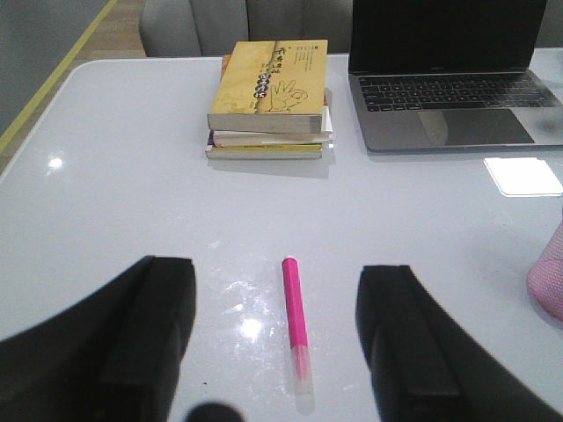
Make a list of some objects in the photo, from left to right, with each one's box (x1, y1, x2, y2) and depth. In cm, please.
1. gray chair: [139, 0, 563, 56], 92.3 cm
2. book: [205, 134, 323, 160], 56.7 cm
3. book: [208, 40, 327, 134], 58.8 cm
4. book: [212, 106, 333, 147], 56.2 cm
5. pink pen: [282, 257, 312, 395], 38.0 cm
6. laptop: [348, 0, 563, 153], 71.0 cm
7. white sticky note pad: [484, 157, 563, 196], 54.2 cm

